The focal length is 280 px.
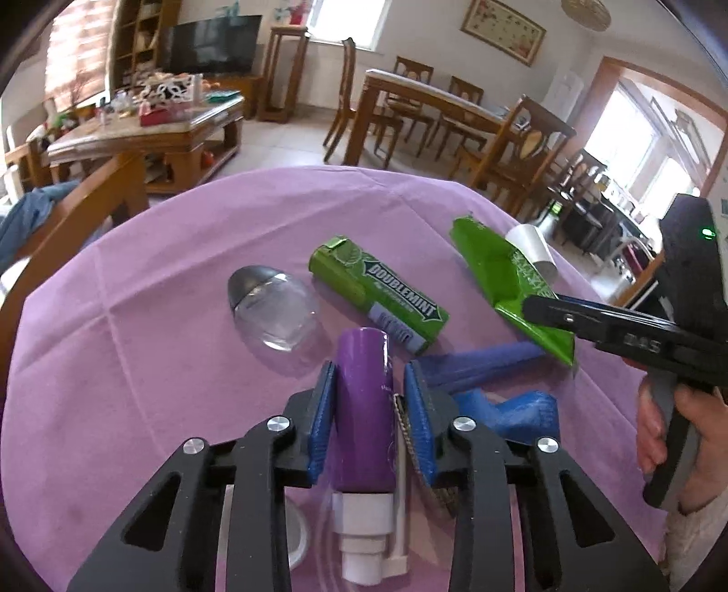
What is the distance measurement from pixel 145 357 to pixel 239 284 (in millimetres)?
65

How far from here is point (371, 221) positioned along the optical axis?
219mm

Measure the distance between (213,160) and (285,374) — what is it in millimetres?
1826

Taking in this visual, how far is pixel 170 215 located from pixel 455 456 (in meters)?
0.227

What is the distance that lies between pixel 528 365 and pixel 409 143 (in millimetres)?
3094

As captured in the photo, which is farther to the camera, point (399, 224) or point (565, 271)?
point (565, 271)

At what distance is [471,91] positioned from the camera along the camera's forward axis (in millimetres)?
2292

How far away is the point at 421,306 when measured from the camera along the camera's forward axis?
15.1 cm

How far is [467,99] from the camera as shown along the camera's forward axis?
2.366 metres

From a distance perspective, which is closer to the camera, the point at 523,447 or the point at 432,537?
the point at 523,447

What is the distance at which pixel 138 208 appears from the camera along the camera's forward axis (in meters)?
0.586

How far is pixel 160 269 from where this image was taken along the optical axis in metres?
0.137

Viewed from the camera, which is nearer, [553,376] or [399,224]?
[553,376]

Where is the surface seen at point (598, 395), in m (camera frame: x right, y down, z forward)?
(0.194, 0.075, 0.166)

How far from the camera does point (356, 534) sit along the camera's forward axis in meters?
0.078

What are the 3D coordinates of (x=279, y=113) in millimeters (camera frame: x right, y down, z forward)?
(-879, -1954, 2279)

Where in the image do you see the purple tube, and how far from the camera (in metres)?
(364, 410), 0.102 metres

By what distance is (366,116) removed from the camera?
1.490 metres
